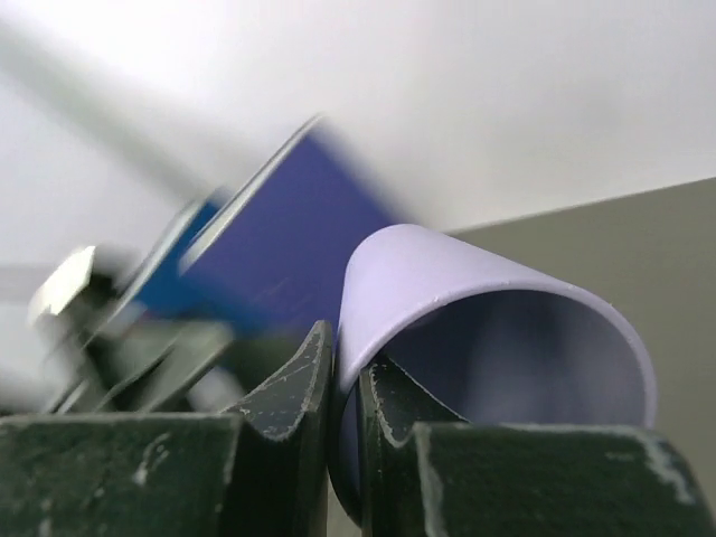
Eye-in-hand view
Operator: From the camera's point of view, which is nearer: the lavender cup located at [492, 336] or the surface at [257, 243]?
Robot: the lavender cup located at [492, 336]
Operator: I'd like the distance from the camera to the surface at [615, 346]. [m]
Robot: about 0.119 meters
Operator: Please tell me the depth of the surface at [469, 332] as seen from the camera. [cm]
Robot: about 19.9 centimeters
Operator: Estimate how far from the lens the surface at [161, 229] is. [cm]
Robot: about 87.6 centimeters
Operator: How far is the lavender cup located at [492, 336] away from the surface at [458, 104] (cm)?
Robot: about 46.0 centimeters
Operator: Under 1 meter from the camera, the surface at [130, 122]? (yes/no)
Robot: yes
